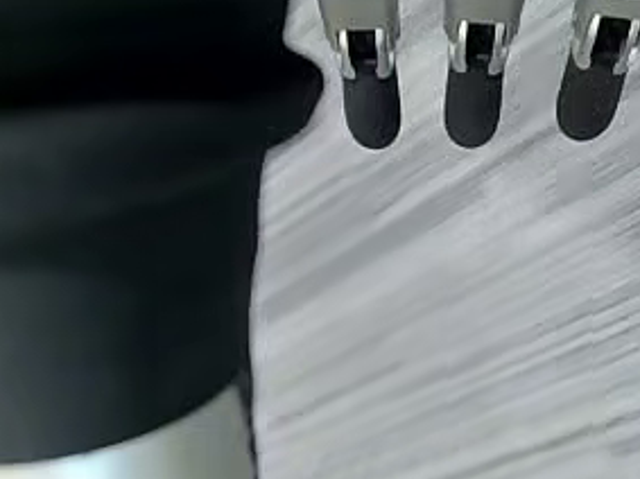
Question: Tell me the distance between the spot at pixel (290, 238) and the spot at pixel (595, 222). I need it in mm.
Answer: About 358 mm, straight-line.

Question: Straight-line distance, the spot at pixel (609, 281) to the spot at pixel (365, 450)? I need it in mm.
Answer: It's about 332 mm.

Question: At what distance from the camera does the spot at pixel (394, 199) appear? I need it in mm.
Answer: Its depth is about 722 mm.

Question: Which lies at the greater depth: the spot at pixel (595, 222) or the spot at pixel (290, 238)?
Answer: The spot at pixel (290, 238).

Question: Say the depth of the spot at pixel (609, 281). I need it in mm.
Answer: It's about 585 mm away.

